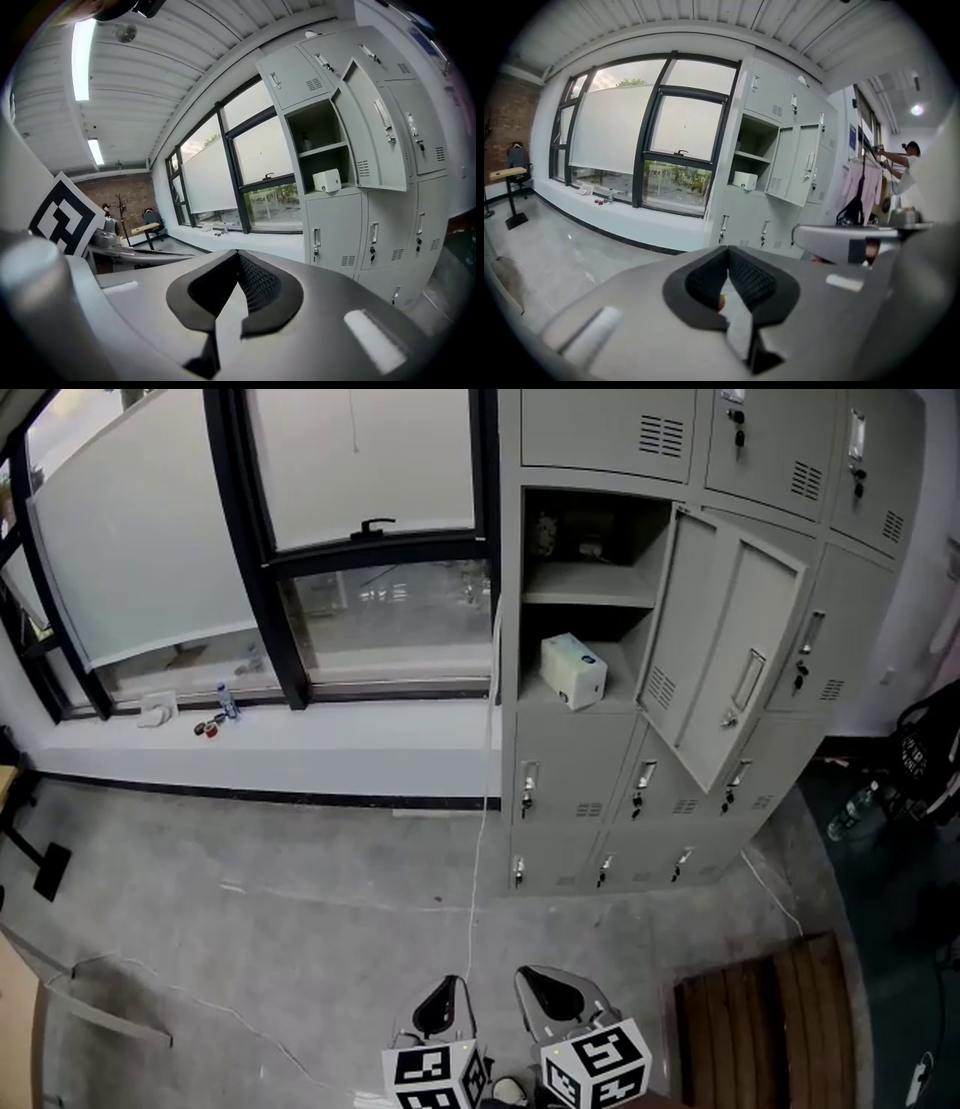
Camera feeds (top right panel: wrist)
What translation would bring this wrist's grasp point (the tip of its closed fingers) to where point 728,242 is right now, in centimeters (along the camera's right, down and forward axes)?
(3.1, 28.2, 58.2)

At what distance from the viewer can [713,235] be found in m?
0.667

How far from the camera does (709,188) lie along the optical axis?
55.60 inches

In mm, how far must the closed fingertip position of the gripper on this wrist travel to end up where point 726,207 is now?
532

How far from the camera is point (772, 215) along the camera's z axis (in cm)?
69.7

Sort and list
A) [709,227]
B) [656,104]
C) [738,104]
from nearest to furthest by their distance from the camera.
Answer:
[738,104] → [709,227] → [656,104]

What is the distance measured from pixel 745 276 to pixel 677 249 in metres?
1.300

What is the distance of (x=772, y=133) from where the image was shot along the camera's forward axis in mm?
696

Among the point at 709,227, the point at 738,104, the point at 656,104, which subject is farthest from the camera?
the point at 656,104

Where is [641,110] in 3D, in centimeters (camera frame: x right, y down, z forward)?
(-100.3, -98.7, 102.2)

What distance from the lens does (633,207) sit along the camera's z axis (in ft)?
3.919

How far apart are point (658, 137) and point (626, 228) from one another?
1110 millimetres

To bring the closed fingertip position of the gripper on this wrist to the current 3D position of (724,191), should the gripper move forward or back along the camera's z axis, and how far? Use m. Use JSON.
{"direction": "forward", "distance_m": 0.510}

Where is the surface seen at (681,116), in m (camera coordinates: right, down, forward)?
(-0.489, -0.866, 1.140)

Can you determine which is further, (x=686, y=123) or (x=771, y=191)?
(x=686, y=123)

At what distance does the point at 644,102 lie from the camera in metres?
1.001

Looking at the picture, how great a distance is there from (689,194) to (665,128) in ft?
2.865

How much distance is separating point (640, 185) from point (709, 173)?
0.893 m

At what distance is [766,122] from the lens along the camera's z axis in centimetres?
58.1

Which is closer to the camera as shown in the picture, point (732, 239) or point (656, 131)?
point (732, 239)

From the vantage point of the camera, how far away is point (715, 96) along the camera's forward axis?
3.587 feet

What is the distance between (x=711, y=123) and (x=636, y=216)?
1351 millimetres

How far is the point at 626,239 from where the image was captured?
1005 mm

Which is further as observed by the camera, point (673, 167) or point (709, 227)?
point (673, 167)

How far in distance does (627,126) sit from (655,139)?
44.3 centimetres

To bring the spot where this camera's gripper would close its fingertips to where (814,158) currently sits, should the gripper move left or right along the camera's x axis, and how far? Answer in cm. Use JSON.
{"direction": "right", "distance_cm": 40.9}

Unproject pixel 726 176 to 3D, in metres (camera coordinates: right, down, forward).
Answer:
(0.016, -0.076, 0.607)
